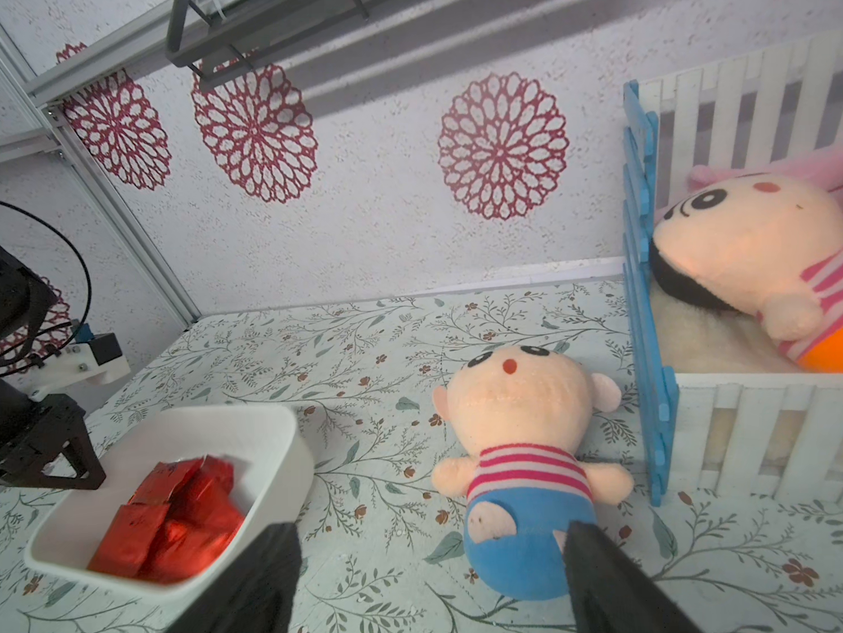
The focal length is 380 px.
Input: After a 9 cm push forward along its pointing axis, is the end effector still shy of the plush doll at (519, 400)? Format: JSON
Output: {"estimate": true}
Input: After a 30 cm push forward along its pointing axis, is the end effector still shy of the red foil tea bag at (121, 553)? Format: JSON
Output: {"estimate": false}
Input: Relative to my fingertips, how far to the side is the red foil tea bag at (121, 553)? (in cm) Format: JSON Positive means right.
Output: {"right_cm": -28.2}
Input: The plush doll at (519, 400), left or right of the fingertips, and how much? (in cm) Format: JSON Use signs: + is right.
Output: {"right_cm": 6.1}
